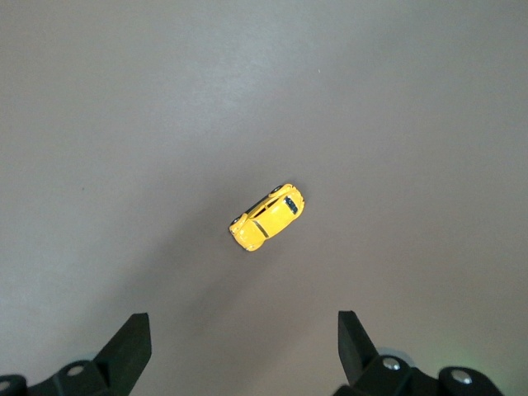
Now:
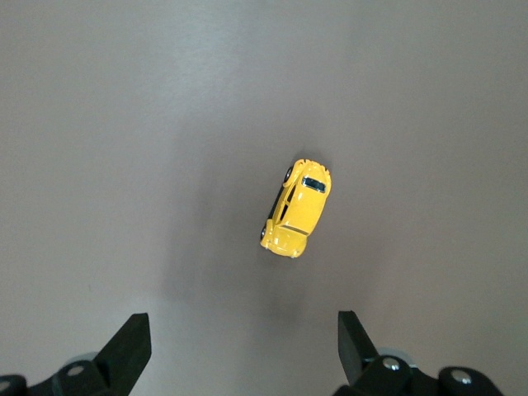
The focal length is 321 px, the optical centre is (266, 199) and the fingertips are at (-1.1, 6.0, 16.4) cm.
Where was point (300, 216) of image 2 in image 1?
[269, 221]
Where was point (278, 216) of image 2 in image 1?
[254, 214]
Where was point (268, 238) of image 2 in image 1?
[237, 226]
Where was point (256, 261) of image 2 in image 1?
[218, 239]
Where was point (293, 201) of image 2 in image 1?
[270, 209]
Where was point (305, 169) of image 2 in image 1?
[290, 192]
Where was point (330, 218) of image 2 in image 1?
[291, 229]
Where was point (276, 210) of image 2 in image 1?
[254, 209]
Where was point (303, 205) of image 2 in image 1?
[275, 215]
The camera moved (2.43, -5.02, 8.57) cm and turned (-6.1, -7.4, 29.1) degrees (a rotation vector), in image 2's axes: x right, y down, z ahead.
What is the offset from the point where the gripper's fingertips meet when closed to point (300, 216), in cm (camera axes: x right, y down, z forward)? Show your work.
Match in image 1: (269, 221)
Lens distortion: small
With the camera's turn undone = (269, 221) rotated by (6.1, 7.4, -29.1) degrees = (311, 174)
Parallax in y = 174 - 216 = -42 px
Pixels from centre = 174 - 199 = -25 px
Depth = (focal length * move down - pixels from centre * move ahead) / parallax = (321 * (-5.02) - (-25) * 8.57) / (-42) = (-1611.42 - (-214.25)) / (-42) = -1397.17 / (-42) = 33.3 cm
Right of the camera = (x - centre x) * depth / focal length = (300 - 266) * 33.3 / 321 = 3.5 cm
Down from the camera = (y - centre y) * depth / focal length = (216 - 199) * 33.3 / 321 = 1.8 cm
Offset = (right, down, depth) - fingertips = (3.5, 1.8, 33.3) - (-1.1, 6.0, 16.4) = (4.6, -4.2, 16.9) cm
Between the fingers? no
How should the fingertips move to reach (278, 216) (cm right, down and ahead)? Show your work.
Match in image 1: (254, 214)
Lens distortion: small
With the camera's turn undone = (254, 214) rotated by (6.1, 7.4, -29.1) degrees = (294, 175)
Parallax in y = 175 - 216 = -41 px
Pixels from centre = 175 - 199 = -24 px
Depth = (focal length * move down - pixels from centre * move ahead) / parallax = (321 * (-5.02) - (-24) * 8.57) / (-41) = (-1611.42 - (-205.68)) / (-41) = -1405.74 / (-41) = 34.3 cm
Right of the camera = (x - centre x) * depth / focal length = (278 - 266) * 34.3 / 321 = 1.3 cm
Down from the camera = (y - centre y) * depth / focal length = (216 - 199) * 34.3 / 321 = 1.8 cm
Offset = (right, down, depth) - fingertips = (1.3, 1.8, 34.3) - (-1.1, 6.0, 16.4) = (2.4, -4.2, 17.9) cm
Between the fingers? no
